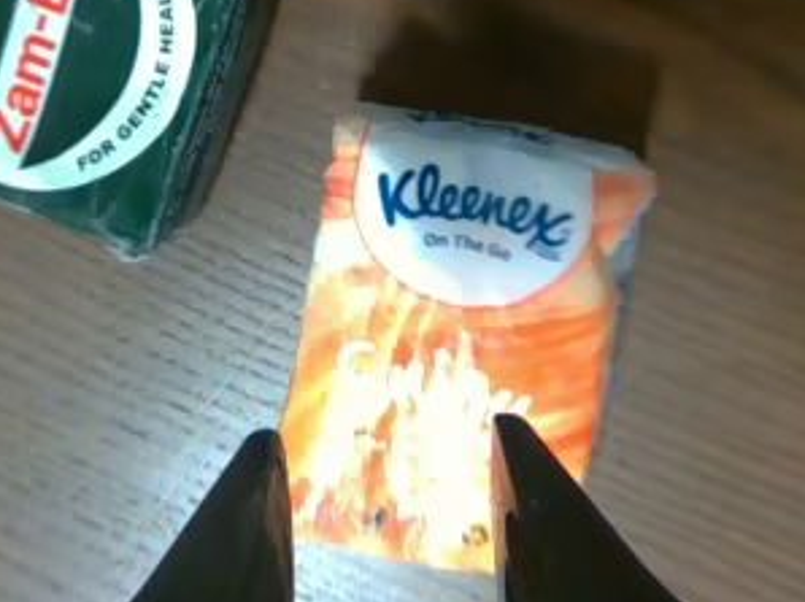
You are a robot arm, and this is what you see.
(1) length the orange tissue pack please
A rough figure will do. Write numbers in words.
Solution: seventy-four millimetres
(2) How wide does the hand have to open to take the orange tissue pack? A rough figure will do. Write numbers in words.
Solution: fifty millimetres
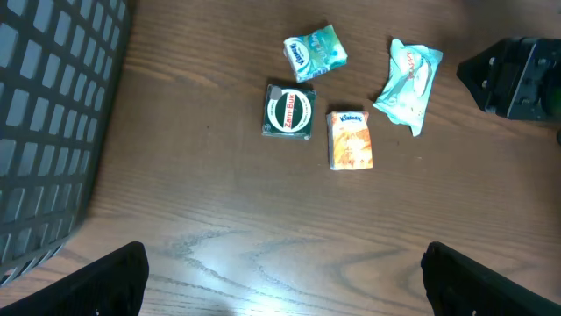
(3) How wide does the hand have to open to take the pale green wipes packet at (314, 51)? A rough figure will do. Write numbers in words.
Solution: sixty-nine millimetres
